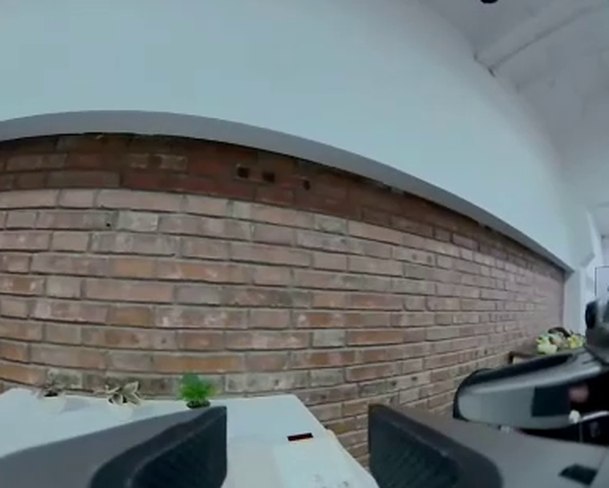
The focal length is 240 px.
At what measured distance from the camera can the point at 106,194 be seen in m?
0.511

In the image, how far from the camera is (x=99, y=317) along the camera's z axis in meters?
0.441

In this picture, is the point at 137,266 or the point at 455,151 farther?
the point at 455,151

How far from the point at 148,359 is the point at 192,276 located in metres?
0.235

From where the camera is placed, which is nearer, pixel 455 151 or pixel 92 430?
pixel 92 430

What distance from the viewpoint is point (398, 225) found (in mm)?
836

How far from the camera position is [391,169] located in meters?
0.700

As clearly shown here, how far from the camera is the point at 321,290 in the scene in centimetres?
67.0

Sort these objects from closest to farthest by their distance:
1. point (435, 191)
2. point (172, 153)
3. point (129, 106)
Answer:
point (129, 106), point (172, 153), point (435, 191)

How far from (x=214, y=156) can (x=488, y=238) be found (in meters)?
1.298

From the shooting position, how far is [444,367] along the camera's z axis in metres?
0.807

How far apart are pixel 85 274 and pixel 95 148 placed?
346 mm

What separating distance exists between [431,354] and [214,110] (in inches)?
41.21

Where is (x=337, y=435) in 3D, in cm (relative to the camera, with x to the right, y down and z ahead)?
(11.0, 58.9, 58.6)

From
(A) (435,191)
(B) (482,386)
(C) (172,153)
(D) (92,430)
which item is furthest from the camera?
(A) (435,191)

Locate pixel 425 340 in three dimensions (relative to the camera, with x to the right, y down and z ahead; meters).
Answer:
(0.462, 0.348, 0.788)

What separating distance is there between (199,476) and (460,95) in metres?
1.538

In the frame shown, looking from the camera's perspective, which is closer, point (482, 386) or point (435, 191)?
point (482, 386)

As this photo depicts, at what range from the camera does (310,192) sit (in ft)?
2.380

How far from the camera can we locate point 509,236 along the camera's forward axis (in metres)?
1.166

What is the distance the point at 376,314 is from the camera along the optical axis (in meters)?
0.726

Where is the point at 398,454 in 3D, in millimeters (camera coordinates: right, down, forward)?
(31, 64, 54)

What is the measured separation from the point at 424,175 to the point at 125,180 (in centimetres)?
87.2
